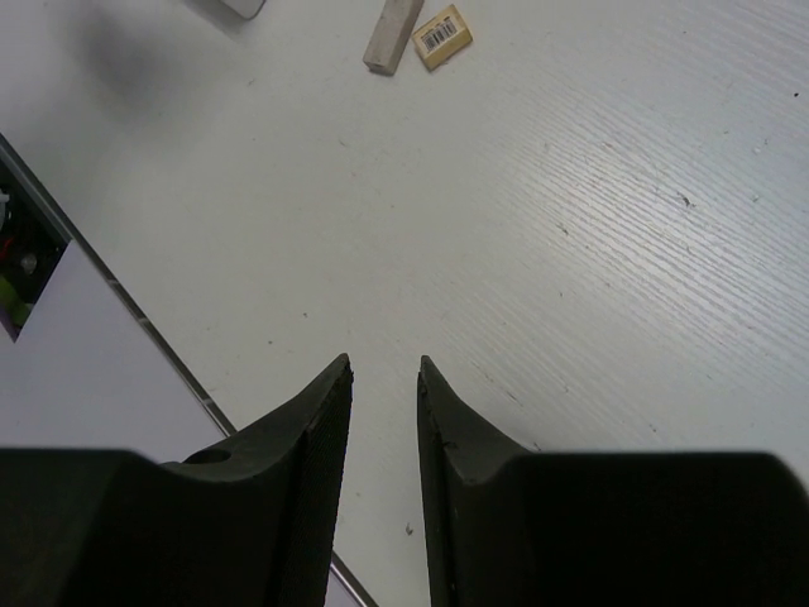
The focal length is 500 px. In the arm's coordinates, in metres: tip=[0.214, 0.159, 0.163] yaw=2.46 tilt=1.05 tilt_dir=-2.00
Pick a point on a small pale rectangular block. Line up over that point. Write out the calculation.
Small pale rectangular block: at (388, 34)
Going straight down, the gripper lands at: (498, 367)
Offset right in the picture ~ -0.067 m
Offset up in the picture ~ 0.214 m
Picture right, in the arm's axes = (cos(yaw), sin(yaw)) = (cos(2.46), sin(2.46)) = (-0.777, 0.630)
Picture up, in the arm's axes = (-sin(yaw), cos(yaw)) = (-0.630, -0.777)
Move = offset right * picture right + offset up * picture up = -0.067 * (-0.777, 0.630) + 0.214 * (-0.630, -0.777) = (-0.083, -0.208) m
Goal = tip + move = (0.214, 0.159) + (-0.083, -0.208) = (0.131, -0.049) m
Distance to move = sqrt((-0.083)**2 + (-0.208)**2) = 0.224 m
Lined up to begin with (within 0.02 m)? 0.224 >= 0.02, so no
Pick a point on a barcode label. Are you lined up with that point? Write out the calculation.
Barcode label: at (445, 30)
Going straight down, the gripper lands at: (498, 367)
Offset right in the picture ~ -0.026 m
Offset up in the picture ~ 0.204 m
Picture right, in the arm's axes = (cos(yaw), sin(yaw)) = (cos(2.46), sin(2.46)) = (-0.777, 0.630)
Picture up, in the arm's axes = (-sin(yaw), cos(yaw)) = (-0.630, -0.777)
Move = offset right * picture right + offset up * picture up = -0.026 * (-0.777, 0.630) + 0.204 * (-0.630, -0.777) = (-0.108, -0.175) m
Goal = tip + move = (0.214, 0.159) + (-0.108, -0.175) = (0.106, -0.016) m
Distance to move = sqrt((-0.108)**2 + (-0.175)**2) = 0.206 m
Lined up (within 0.02 m)? 0.206 >= 0.02, so no
